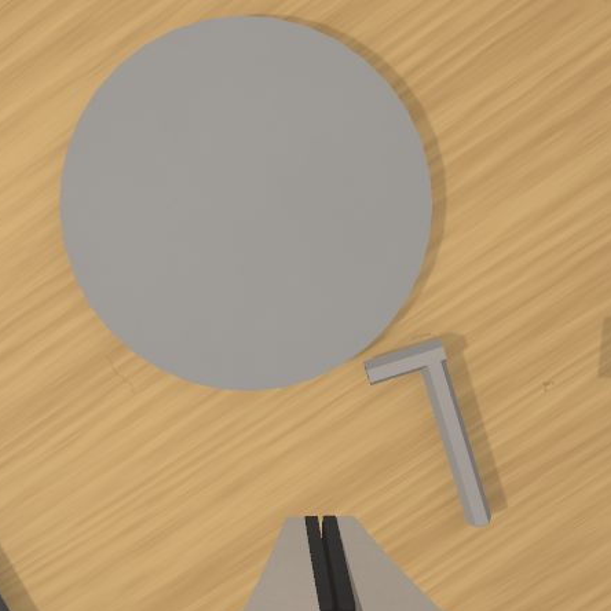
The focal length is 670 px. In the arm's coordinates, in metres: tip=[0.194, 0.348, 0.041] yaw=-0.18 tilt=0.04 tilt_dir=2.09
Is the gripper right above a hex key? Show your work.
Hex key: at (445, 417)
Where the gripper would land: (303, 421)
Gap right in the image ≈ 0.038 m
Gap up in the image ≈ 0.003 m
Image right, in the arm's axes = (cos(yaw), sin(yaw)) = (cos(-0.18), sin(-0.18)) = (0.984, -0.179)
Image up, in the arm's axes = (-sin(yaw), cos(yaw)) = (0.179, 0.984)
Move = gap right × image right + gap up × image up = 0.038 × (0.984, -0.179) + 0.003 × (0.179, 0.984) = (0.038, -0.004) m
New position = tip + move = (0.194, 0.348) + (0.038, -0.004) = (0.232, 0.344) m
Distance to move = √(0.038² + (-0.004)²) = 0.038 m
Lined up (within 0.02 m)? 0.038 ≥ 0.02, so no
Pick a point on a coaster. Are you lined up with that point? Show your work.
Coaster: at (245, 202)
Where the gripper would land: (303, 421)
Gap right in the image ≈ -0.015 m
Gap up in the image ≈ 0.060 m
Image right, in the arm's axes = (cos(yaw), sin(yaw)) = (cos(-0.18), sin(-0.18)) = (0.984, -0.179)
Image up, in the arm's axes = (-sin(yaw), cos(yaw)) = (0.179, 0.984)
Move = gap right × image right + gap up × image up = -0.015 × (0.984, -0.179) + 0.060 × (0.179, 0.984) = (-0.004, 0.062) m
New position = tip + move = (0.194, 0.348) + (-0.004, 0.062) = (0.190, 0.410) m
Distance to move = √((-0.004)² + 0.062²) = 0.062 m
Lined up (within 0.02 m)? 0.062 ≥ 0.02, so no
